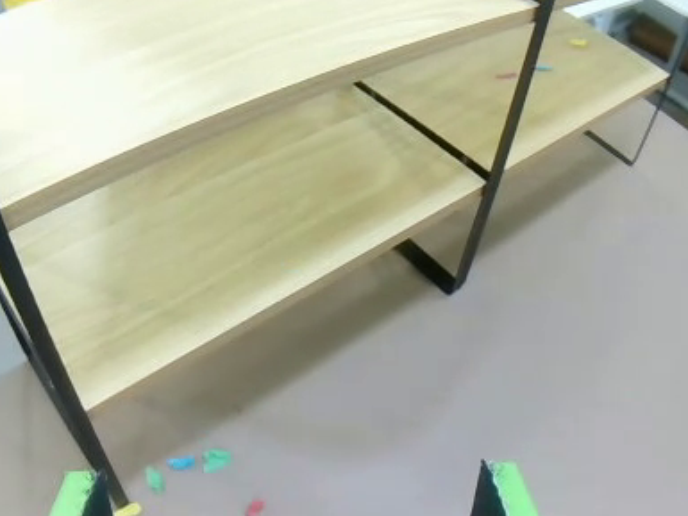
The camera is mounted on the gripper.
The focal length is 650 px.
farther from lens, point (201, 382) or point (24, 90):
Point (201, 382).
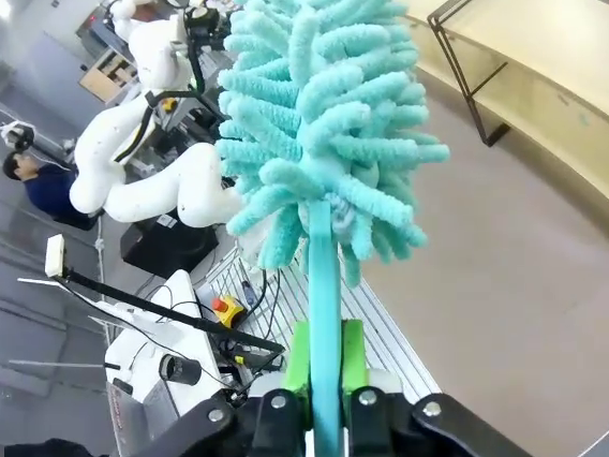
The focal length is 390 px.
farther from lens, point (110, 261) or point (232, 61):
Point (110, 261).
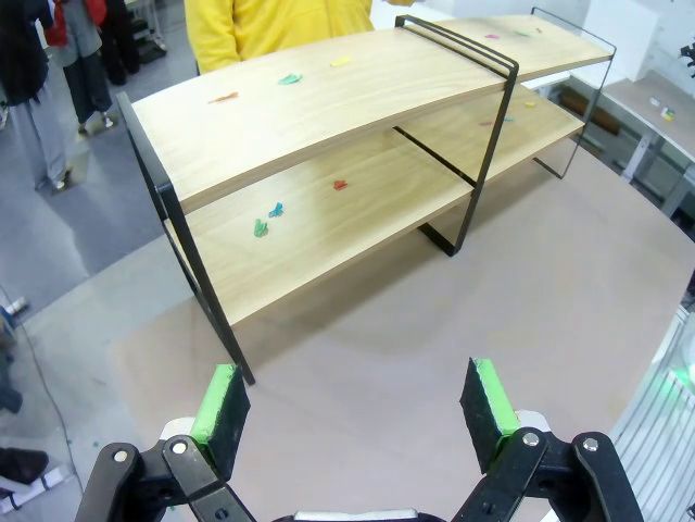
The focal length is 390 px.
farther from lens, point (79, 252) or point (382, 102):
Point (79, 252).
